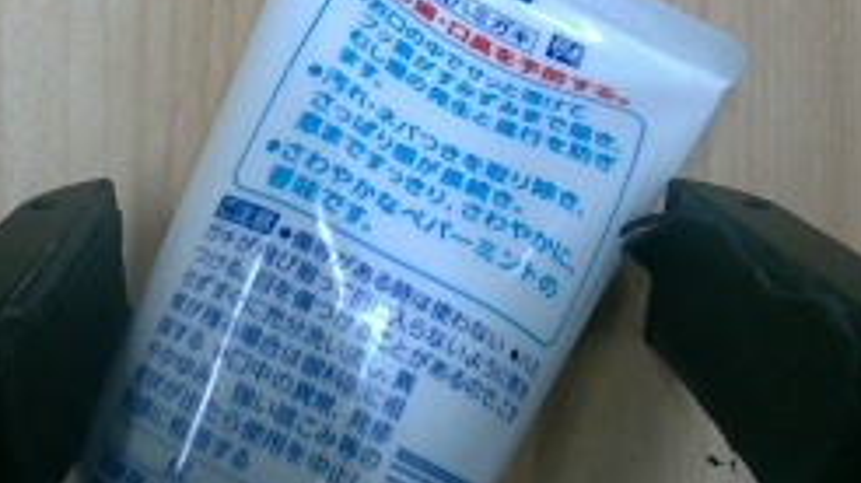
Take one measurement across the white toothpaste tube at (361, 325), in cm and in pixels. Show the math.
Physical size ≈ 4.5 cm
Edges: (166, 244), (541, 401)
Size in pixels = √((541 - 166)² + (401 - 244)²) = 407 px
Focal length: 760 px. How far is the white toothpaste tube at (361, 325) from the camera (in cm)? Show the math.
Depth = focal length × physical size / size in pixels = 760 × 4.5 / 407 = 8.4 cm
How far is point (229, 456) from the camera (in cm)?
7.5
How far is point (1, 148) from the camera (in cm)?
10.5
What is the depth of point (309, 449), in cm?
7.5
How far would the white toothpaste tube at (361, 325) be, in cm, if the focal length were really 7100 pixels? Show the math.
Depth = focal length × physical size / size in pixels = 7100 × 4.5 / 407 = 78.5 cm
